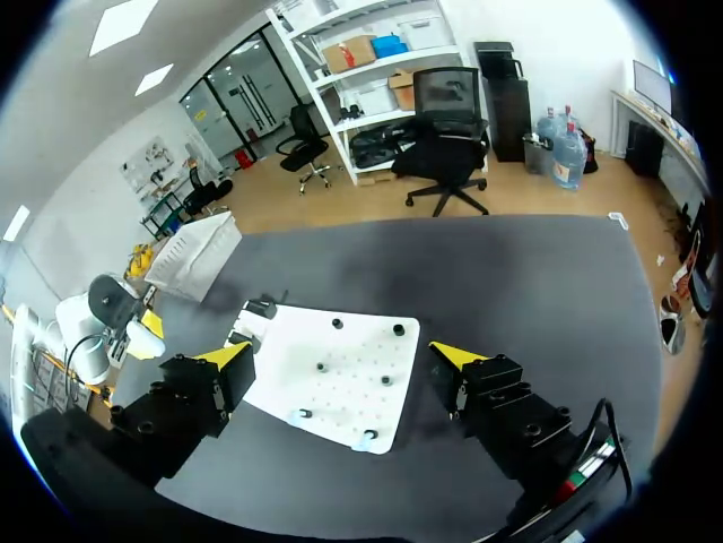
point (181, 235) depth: 68.6 centimetres
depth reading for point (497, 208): 127.0 centimetres
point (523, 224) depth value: 29.2 centimetres
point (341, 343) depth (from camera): 28.5 centimetres
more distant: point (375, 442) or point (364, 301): Point (364, 301)
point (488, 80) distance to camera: 109.8 centimetres
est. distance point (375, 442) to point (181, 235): 83.3 centimetres
